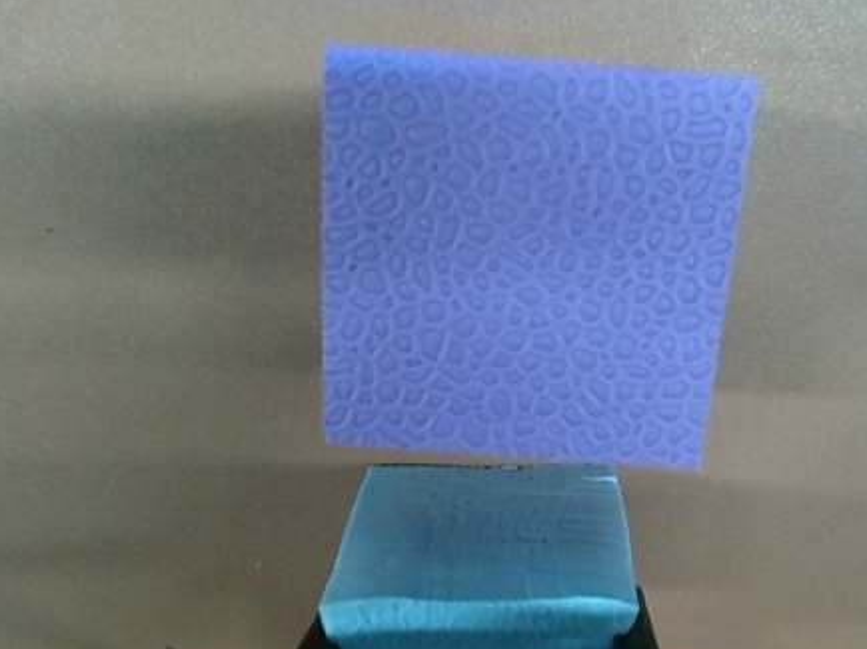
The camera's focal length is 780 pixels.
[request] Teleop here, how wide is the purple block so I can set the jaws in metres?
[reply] 0.058
